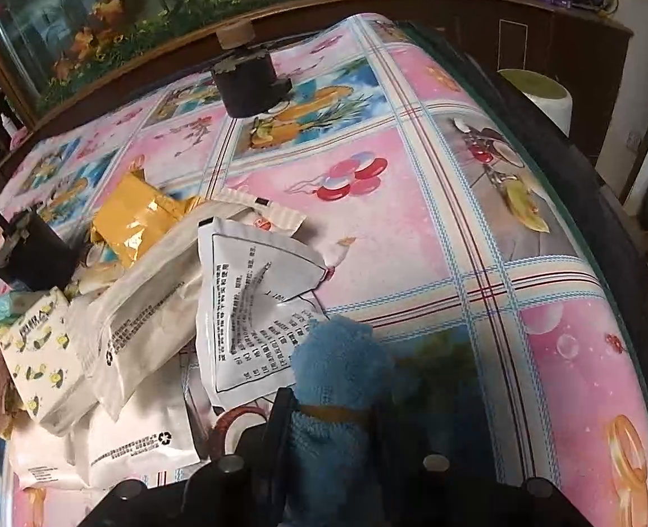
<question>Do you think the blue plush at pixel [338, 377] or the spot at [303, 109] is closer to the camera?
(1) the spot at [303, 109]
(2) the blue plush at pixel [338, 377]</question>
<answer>2</answer>
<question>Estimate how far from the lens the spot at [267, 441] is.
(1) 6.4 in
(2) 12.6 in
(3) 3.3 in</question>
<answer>3</answer>
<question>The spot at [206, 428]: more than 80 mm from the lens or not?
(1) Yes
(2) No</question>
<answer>1</answer>
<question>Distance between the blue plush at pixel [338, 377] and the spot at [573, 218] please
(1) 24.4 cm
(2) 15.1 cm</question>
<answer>2</answer>
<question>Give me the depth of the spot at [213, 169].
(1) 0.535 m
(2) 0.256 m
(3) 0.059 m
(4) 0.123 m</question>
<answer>2</answer>
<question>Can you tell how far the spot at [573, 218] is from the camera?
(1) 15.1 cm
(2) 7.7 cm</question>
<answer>1</answer>
